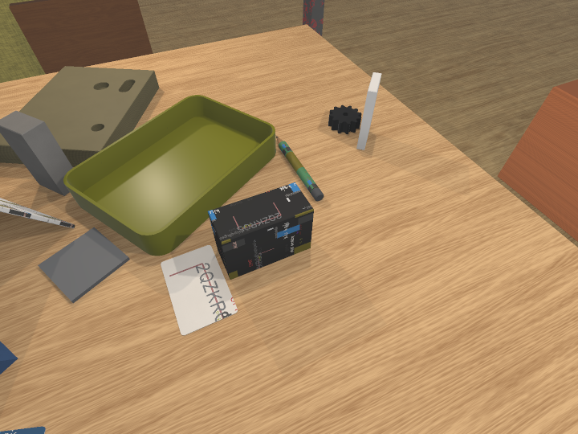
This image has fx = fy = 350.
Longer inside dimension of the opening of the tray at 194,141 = 0.213 m
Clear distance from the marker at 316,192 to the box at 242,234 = 0.039 m
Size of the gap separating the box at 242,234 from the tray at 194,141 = 0.039 m
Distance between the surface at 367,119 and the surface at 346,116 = 0.063 m
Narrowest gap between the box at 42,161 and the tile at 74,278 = 0.074 m
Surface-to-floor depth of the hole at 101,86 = 0.008 m
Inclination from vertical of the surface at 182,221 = 0 degrees
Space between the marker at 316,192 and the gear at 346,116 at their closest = 0.077 m
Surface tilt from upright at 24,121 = 90 degrees
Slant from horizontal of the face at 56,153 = 90 degrees
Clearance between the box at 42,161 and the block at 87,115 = 0.010 m
